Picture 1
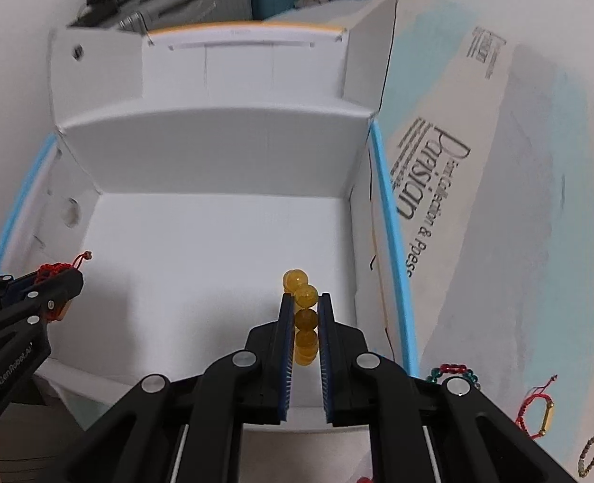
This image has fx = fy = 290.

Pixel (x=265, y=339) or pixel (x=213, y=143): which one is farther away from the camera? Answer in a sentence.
That would be pixel (x=213, y=143).
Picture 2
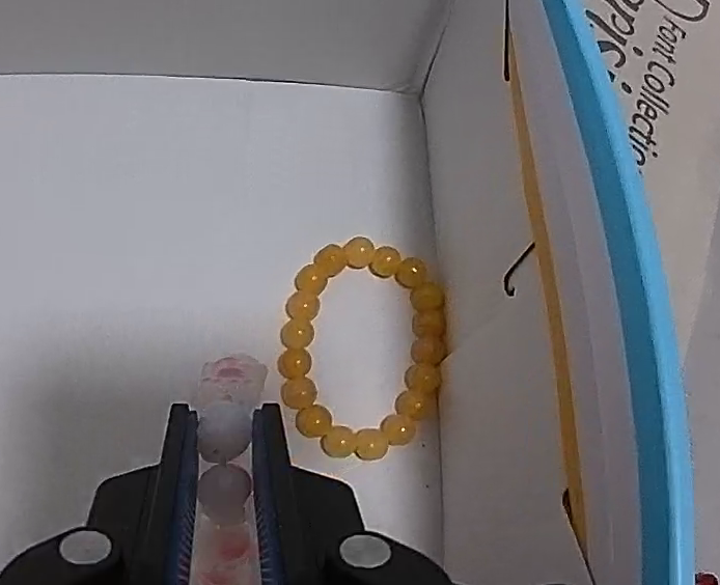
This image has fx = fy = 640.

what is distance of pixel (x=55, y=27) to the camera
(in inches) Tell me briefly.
Approximately 8.2 inches.
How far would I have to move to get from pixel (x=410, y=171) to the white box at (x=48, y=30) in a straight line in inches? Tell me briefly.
Close to 6.0 inches.
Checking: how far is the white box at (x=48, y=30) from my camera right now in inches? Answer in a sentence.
It's about 8.3 inches away.
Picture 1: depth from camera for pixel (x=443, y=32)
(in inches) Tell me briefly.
Roughly 22.3 inches.
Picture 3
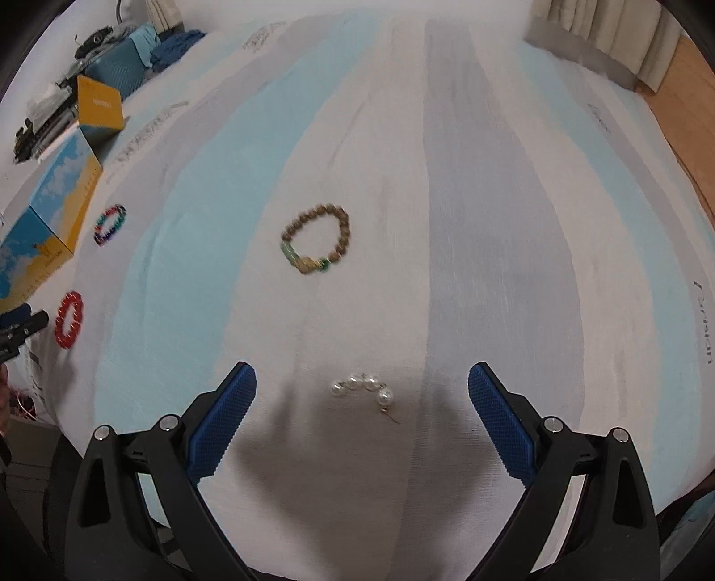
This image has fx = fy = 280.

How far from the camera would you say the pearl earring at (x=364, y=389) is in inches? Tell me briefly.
Estimated at 6.9 inches.
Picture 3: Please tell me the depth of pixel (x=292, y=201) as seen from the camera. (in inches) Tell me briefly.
9.4 inches or so.
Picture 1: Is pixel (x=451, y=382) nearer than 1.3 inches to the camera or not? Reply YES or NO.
NO
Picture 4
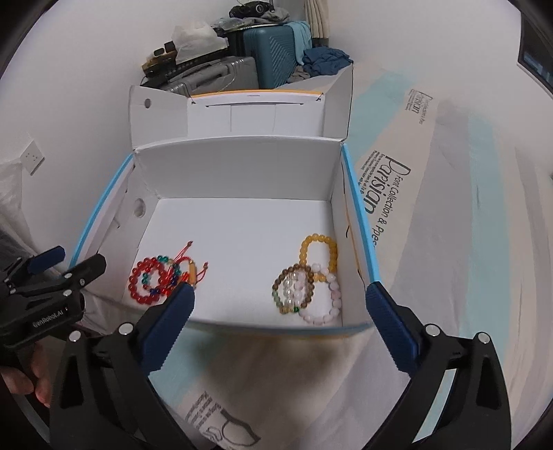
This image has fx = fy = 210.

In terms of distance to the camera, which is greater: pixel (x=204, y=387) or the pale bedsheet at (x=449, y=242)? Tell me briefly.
Looks like the pale bedsheet at (x=449, y=242).
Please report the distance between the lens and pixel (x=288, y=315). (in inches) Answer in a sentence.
It's about 9.9 inches away.
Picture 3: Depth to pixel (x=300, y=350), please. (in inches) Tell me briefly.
7.3 inches, roughly.
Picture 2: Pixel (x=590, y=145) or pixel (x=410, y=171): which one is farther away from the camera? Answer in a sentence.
Pixel (x=410, y=171) sits farther back.
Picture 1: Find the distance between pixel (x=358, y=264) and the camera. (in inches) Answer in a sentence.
I'd estimate 10.9 inches.
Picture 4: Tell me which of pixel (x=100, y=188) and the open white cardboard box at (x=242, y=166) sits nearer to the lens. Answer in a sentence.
The open white cardboard box at (x=242, y=166) is nearer.
